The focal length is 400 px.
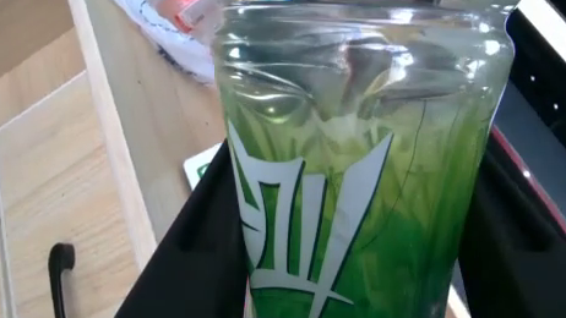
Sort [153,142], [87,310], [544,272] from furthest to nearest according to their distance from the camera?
[153,142] > [87,310] > [544,272]

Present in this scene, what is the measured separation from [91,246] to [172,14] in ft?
1.361

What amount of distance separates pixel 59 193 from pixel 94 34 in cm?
16.7

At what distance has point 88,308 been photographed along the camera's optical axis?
1.078 feet

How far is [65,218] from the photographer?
364 mm

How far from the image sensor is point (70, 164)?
1.245ft

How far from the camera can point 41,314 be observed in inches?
13.70

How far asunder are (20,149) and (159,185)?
0.155m

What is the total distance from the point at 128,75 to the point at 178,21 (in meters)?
0.232

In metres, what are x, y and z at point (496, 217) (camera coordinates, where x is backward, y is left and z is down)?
(-0.082, -0.046, 0.012)

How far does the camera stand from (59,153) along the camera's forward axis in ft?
1.280

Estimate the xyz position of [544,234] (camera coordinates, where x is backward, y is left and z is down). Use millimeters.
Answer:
(-76, -52, 15)

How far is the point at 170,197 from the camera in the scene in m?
0.382

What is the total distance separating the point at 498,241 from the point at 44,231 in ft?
1.276

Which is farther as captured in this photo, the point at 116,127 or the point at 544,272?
the point at 116,127

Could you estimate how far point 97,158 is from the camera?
367 millimetres

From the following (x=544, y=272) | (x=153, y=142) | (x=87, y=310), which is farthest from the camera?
(x=153, y=142)

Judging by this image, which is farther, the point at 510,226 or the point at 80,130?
the point at 80,130

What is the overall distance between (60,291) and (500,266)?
1.126 feet

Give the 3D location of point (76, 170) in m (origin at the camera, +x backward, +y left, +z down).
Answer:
(-0.374, 0.183, 0.010)

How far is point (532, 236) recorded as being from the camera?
7.7cm

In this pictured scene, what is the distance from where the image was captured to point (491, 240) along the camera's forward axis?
7.9cm

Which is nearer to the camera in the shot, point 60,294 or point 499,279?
point 499,279
